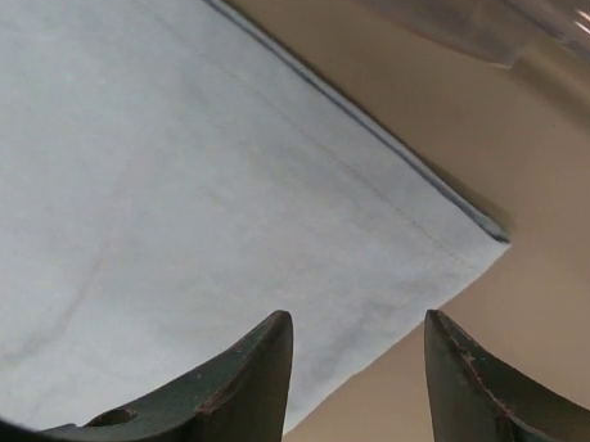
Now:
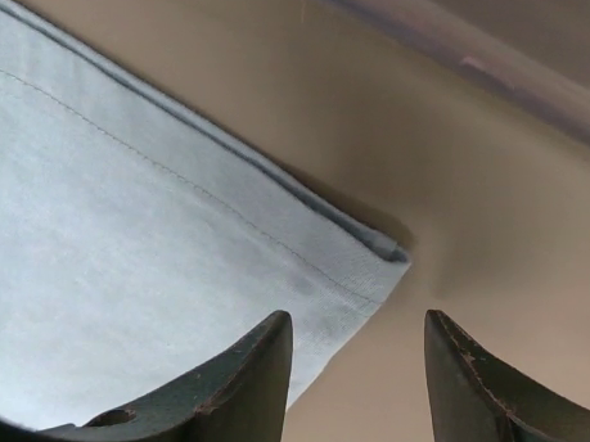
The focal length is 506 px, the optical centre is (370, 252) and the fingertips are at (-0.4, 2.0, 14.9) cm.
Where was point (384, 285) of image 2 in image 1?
[487, 259]
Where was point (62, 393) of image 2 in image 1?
[179, 328]
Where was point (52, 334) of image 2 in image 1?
[185, 277]
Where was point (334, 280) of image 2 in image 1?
[448, 251]
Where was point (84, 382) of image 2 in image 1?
[203, 319]
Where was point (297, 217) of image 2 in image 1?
[426, 199]
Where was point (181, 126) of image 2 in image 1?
[347, 118]
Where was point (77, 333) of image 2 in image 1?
[208, 278]
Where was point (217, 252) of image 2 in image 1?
[351, 219]
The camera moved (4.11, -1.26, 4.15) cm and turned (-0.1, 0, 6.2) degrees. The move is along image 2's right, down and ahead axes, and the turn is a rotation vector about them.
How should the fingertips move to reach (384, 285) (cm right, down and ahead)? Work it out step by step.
Same point in image 1: (487, 259)
Lens distortion: small
Without the rotation = (487, 259) rotated by (0.1, 0, -6.2) degrees = (487, 245)
Parallax in x = 487 - 384 = 103 px
Pixels from centre = 487 - 370 = 117 px
Depth = (focal length * move right - pixels from centre * move ahead) / parallax = (506 * 4.11 - 117 * 4.15) / 103 = (2079.66 - 485.55) / 103 = 1594.11 / 103 = 15.5 cm
Right of the camera = (x - centre x) * depth / focal length = (384 - 370) * 15.5 / 506 = 0.4 cm
Down from the camera = (y - centre y) * depth / focal length = (285 - 252) * 15.5 / 506 = 1.0 cm
From the fingertips = (right, down, depth) - fingertips = (0.4, 1.0, 15.5) - (-0.4, 2.0, 14.9) = (0.8, -1.0, 0.6) cm
Would the fingertips close on that exact spot? maybe
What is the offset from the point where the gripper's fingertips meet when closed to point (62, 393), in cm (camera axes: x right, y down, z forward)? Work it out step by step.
Same point in image 1: (179, 328)
Lens distortion: small
Without the rotation = (179, 328) rotated by (0.1, 0, -6.2) degrees = (188, 347)
Parallax in x = 188 - 62 = 126 px
Pixels from centre = 188 - 370 = -182 px
Depth = (focal length * move right - pixels from centre * move ahead) / parallax = (506 * 4.11 - (-182) * 4.15) / 126 = (2079.66 - (-755.3)) / 126 = 2834.96 / 126 = 22.5 cm
Right of the camera: about -13.9 cm
Down from the camera: about 6.4 cm
From the fingertips = (right, down, depth) - fingertips = (-13.9, 6.4, 22.5) - (-0.4, 2.0, 14.9) = (-13.5, 4.4, 7.6) cm
Would the fingertips close on that exact spot? no
